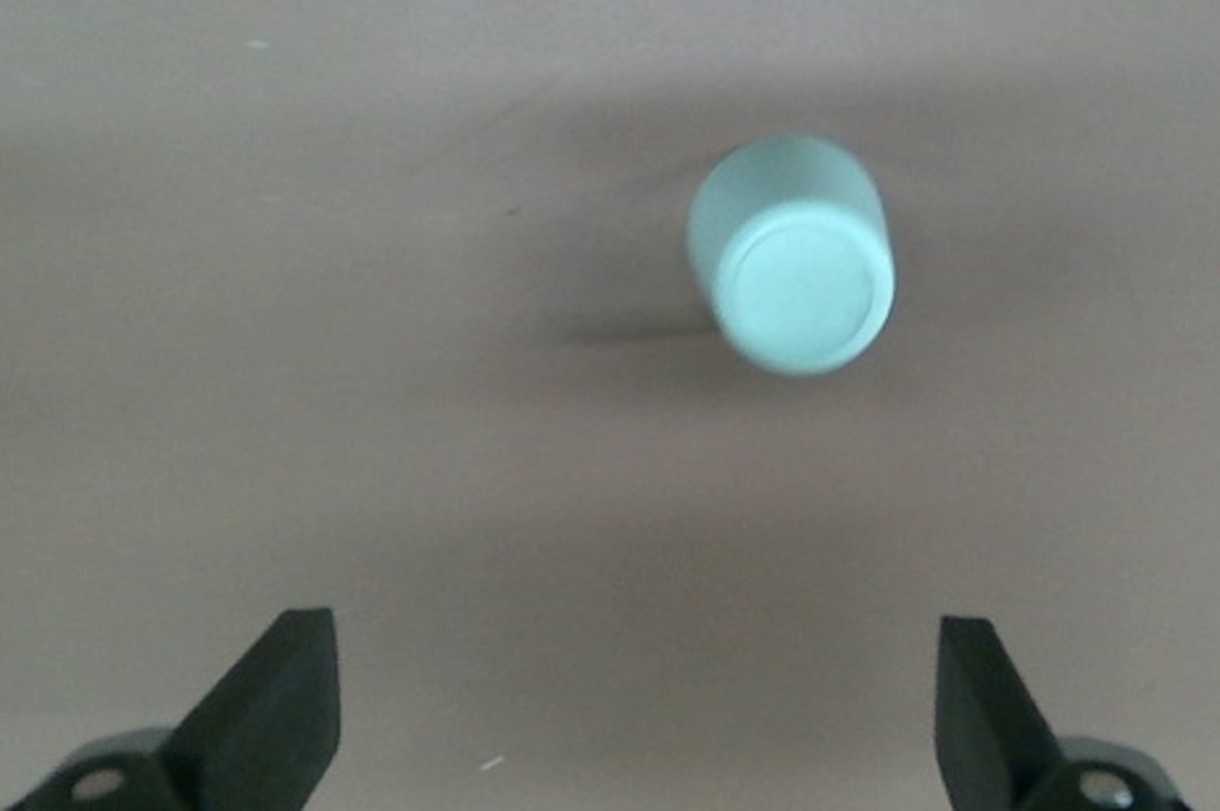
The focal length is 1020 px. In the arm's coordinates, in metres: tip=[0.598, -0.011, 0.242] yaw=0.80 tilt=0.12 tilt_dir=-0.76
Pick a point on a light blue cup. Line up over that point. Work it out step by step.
Light blue cup: at (789, 240)
Going straight down, the gripper lands at: (680, 275)
Offset right in the picture ≈ 0.035 m
Offset up in the picture ≈ 0.033 m
Picture right, in the arm's axes = (cos(yaw), sin(yaw)) = (cos(0.80), sin(0.80)) = (0.697, 0.717)
Picture up, in the arm's axes = (-sin(yaw), cos(yaw)) = (-0.717, 0.697)
Move = offset right × picture right + offset up × picture up = 0.035 × (0.697, 0.717) + 0.033 × (-0.717, 0.697) = (0.001, 0.048) m
Goal = tip + move = (0.598, -0.011) + (0.001, 0.048) = (0.599, 0.037) m
Distance to move = √(0.001² + 0.048²) = 0.048 m
Lined up to begin with (within 0.02 m)? 0.048 ≥ 0.02, so no
